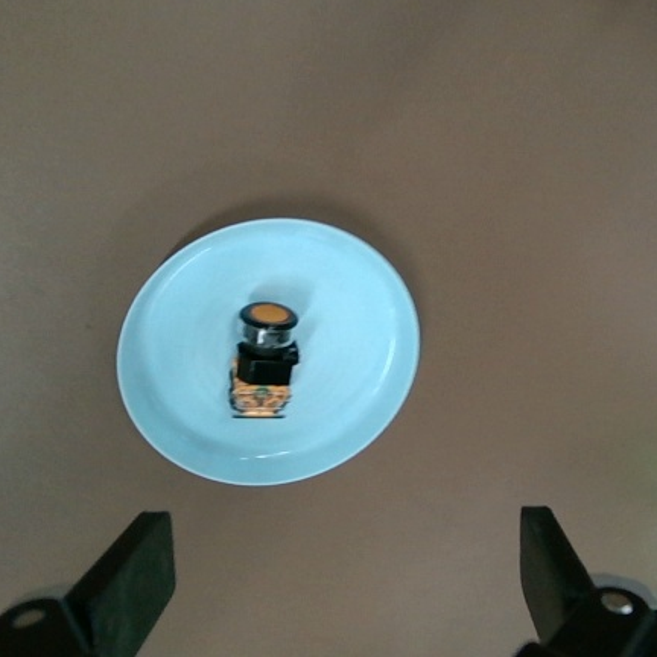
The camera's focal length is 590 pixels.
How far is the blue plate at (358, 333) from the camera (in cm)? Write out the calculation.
True size ≈ 18.6 cm
Opposite edges: (117, 352), (418, 352)
Size in the image = 418 − 117 = 301 px
Distance from the camera = focal length × true size ÷ size in the image = 590 × 18.6 ÷ 301 = 36.5 cm
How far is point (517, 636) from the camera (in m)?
0.578
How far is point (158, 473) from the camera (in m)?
0.395
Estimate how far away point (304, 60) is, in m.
0.324
